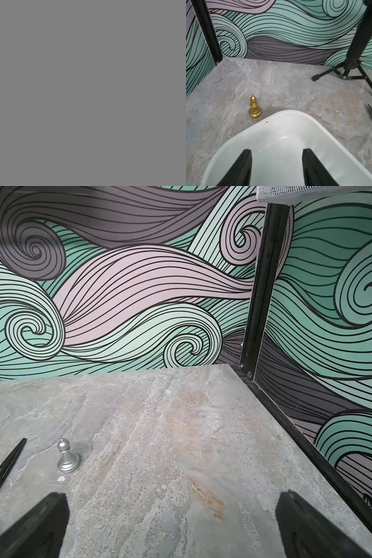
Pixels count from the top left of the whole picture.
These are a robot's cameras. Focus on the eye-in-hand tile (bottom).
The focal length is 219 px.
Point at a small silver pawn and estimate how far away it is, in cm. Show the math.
Location: (67, 458)
Edge pixels: (68, 440), (69, 473)
Span in pixels = √((69 - 68)² + (473 - 440)²) = 33 px
Actual span ≈ 4.0 cm
Depth = focal length × actual span / span in pixels = 219 × 4.0 / 33 = 26.5 cm
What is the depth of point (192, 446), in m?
0.31
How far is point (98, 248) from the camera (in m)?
0.41
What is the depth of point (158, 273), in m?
0.45
